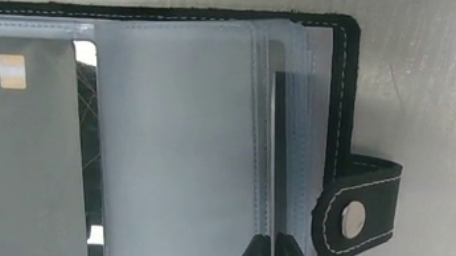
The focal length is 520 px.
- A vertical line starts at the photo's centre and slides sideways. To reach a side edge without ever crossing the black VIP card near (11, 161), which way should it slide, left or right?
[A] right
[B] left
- A
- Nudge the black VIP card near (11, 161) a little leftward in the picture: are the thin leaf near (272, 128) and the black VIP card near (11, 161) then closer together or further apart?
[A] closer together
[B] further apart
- B
